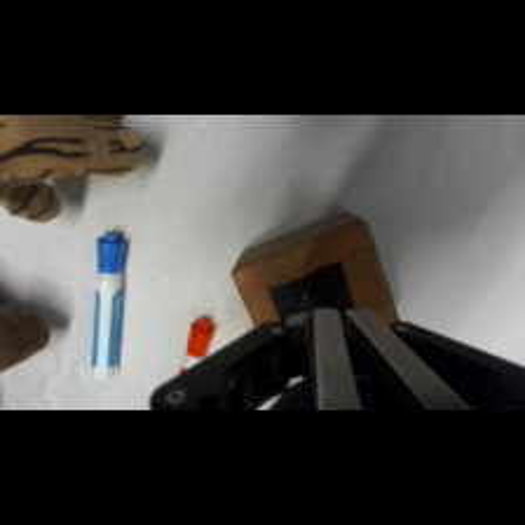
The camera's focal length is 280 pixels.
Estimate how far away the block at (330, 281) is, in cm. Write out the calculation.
Physical size ≈ 8.5 cm
Opposite edges: (249, 311), (381, 263)
Size in pixels = √((381 − 249)² + (311 − 263)²) = 140 px
Depth = focal length × physical size / size in pixels = 280 × 8.5 / 140 = 17.0 cm
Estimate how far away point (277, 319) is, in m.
0.18
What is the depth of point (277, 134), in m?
0.19
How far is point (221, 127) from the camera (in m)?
0.19
